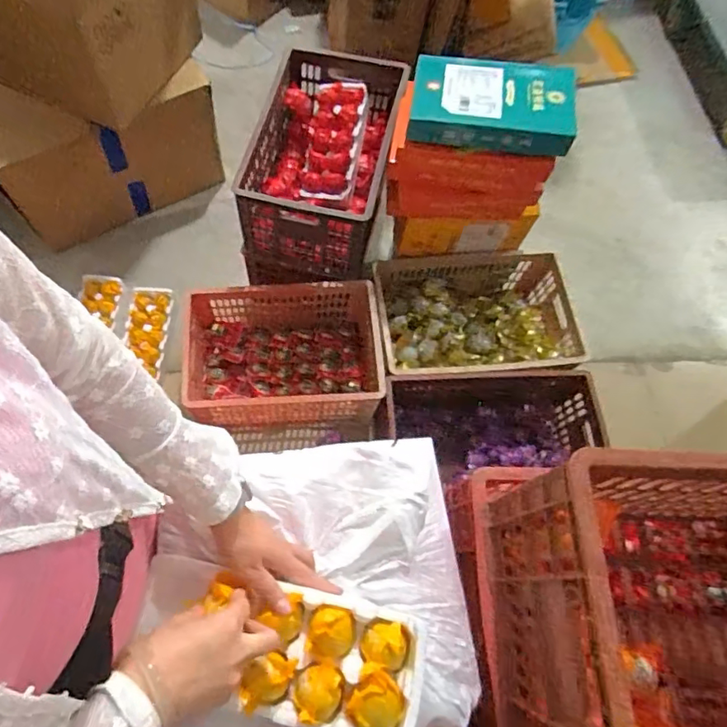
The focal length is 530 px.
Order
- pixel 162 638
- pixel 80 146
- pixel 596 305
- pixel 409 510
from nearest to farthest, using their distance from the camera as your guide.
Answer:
pixel 162 638
pixel 409 510
pixel 80 146
pixel 596 305

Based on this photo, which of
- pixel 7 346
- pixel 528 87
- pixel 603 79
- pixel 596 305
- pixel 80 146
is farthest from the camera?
pixel 603 79

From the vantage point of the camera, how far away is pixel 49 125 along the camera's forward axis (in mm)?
1345

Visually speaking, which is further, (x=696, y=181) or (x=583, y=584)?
(x=696, y=181)

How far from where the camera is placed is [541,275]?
1477mm

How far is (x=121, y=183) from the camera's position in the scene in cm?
147.1

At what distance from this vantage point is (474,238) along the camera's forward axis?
1355 millimetres

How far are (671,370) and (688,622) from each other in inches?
40.76

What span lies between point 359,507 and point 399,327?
821 mm

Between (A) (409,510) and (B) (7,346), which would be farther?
(A) (409,510)

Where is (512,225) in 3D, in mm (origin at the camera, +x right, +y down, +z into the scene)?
(331, -322, 1306)

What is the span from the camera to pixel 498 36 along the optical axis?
197.5 cm

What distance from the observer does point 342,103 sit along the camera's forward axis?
130.0 centimetres

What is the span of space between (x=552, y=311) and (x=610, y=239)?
478 millimetres

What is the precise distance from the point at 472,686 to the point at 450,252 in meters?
1.03

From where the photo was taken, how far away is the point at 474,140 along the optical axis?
1.06m

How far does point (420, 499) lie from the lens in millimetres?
637

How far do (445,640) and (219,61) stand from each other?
6.931 feet

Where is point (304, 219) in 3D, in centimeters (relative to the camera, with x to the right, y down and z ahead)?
(-13.8, -31.9, 116.2)

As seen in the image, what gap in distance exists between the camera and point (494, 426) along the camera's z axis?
1.42 m

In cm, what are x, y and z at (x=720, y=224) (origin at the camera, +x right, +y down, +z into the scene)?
(104.1, -41.8, 177.4)

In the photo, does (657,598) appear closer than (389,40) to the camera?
Yes

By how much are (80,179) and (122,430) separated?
135.2 centimetres
